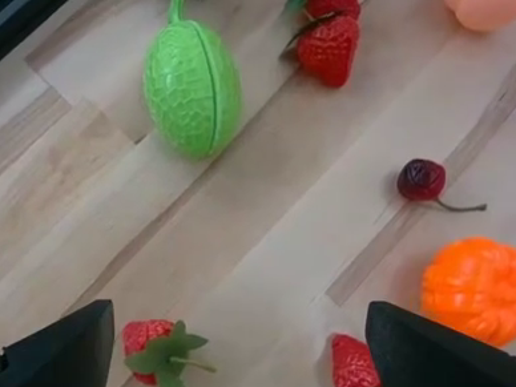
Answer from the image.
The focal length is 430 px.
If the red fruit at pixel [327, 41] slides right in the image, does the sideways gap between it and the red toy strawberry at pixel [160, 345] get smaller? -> No.
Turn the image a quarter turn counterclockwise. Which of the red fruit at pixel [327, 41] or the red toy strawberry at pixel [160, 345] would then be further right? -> The red toy strawberry.
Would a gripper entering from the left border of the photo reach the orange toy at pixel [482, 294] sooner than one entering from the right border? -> No.
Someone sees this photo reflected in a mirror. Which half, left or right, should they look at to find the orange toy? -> Left.
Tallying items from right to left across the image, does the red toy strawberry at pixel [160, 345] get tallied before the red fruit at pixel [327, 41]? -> No.
